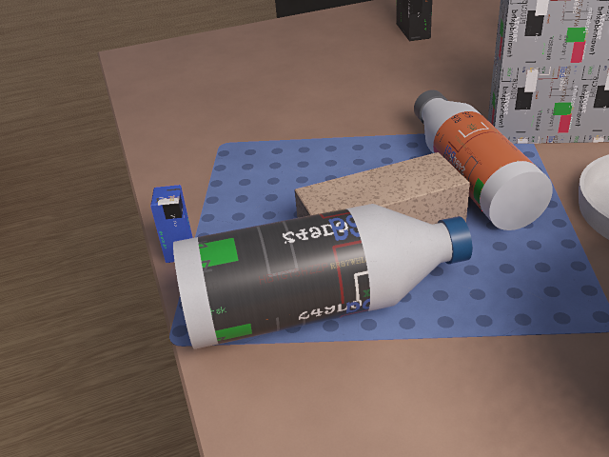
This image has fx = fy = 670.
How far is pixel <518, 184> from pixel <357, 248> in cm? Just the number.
14.7

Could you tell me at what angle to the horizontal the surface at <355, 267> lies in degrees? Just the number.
56

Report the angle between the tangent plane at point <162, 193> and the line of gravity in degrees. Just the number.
90

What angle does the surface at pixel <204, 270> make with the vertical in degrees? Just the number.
61

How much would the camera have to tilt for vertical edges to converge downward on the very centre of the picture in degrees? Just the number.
52

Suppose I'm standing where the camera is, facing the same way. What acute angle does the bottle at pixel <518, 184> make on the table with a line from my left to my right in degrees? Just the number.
74

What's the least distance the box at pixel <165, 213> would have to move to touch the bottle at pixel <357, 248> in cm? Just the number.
4.0

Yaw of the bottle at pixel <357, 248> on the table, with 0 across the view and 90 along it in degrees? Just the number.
12

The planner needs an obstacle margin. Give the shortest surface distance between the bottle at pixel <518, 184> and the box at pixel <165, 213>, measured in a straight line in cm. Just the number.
20.9

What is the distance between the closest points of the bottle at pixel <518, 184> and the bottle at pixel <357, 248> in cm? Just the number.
4.1

